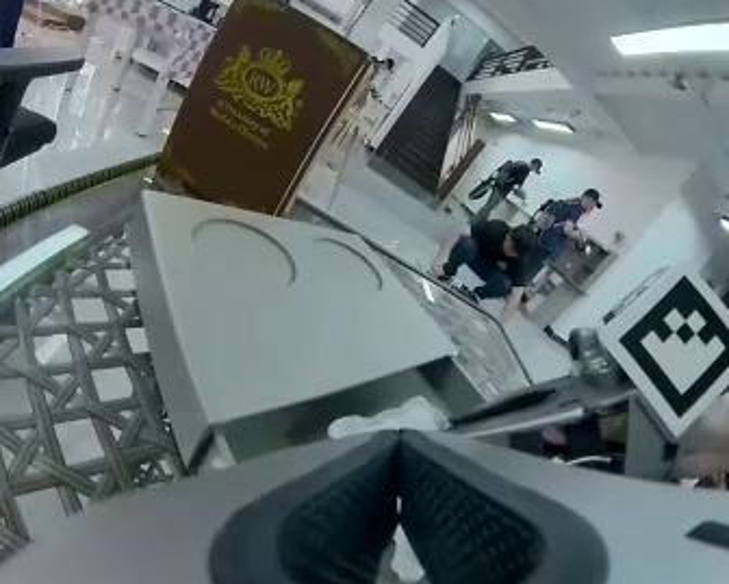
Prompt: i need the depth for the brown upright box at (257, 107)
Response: approximately 29.6 centimeters

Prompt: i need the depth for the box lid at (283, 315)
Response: approximately 20.6 centimeters

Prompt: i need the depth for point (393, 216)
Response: approximately 363.8 centimeters

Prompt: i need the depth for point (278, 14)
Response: approximately 25.2 centimeters

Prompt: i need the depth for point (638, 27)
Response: approximately 166.4 centimeters

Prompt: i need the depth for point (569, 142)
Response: approximately 413.8 centimeters

